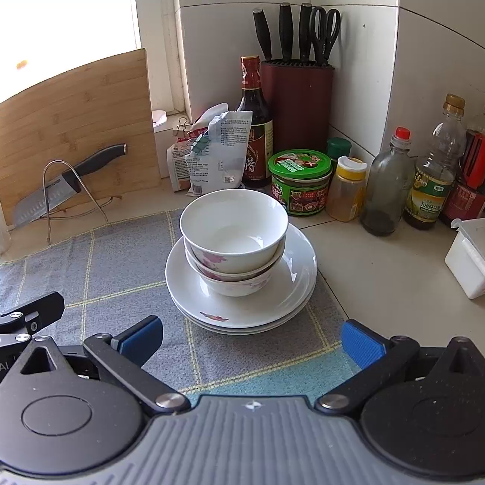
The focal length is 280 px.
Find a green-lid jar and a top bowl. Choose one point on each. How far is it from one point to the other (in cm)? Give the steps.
Green-lid jar: pixel (300, 174), depth ≈ 39.2 cm
Top bowl: pixel (234, 230), depth ≈ 31.1 cm
Gap across the image ≈ 12.8 cm
Depth gap = 39.2 - 31.1 = 8.1 cm
Straight-line distance = sqrt(gap across the image^2 + depth gap^2) = sqrt(12.8^2 + 8.1^2) = 15.1 cm
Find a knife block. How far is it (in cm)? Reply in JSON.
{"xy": [296, 90], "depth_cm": 40.5}
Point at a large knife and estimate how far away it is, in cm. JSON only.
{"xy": [64, 185], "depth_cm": 39.3}
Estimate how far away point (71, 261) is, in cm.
39.2
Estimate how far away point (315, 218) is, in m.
0.45
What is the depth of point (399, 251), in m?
0.39
